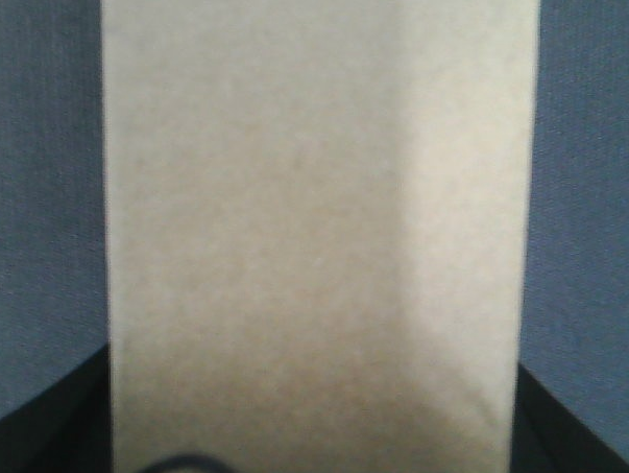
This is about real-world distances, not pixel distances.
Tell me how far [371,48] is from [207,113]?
2.3 centimetres

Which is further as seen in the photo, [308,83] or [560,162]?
[560,162]

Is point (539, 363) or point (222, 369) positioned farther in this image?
point (539, 363)

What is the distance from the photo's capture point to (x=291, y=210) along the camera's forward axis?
0.227 feet

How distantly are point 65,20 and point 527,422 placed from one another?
0.676 feet

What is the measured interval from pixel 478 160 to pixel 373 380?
3.2 centimetres

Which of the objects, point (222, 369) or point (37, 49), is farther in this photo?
point (37, 49)

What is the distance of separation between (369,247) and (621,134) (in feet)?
0.646

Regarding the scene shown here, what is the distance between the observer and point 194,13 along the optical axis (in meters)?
0.067

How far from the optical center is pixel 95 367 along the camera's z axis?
0.088m

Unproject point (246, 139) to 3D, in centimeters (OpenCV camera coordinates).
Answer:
(-0.9, -1.3, 6.8)

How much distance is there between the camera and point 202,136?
0.068 meters

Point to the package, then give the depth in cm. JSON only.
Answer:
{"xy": [317, 213], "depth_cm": 6.9}

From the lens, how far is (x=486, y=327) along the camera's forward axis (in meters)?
0.071

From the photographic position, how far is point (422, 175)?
0.069m

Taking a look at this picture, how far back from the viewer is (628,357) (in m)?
0.232

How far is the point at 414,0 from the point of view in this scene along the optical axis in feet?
0.218

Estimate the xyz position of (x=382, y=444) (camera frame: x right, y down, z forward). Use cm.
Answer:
(0.9, 2.7, 7.0)
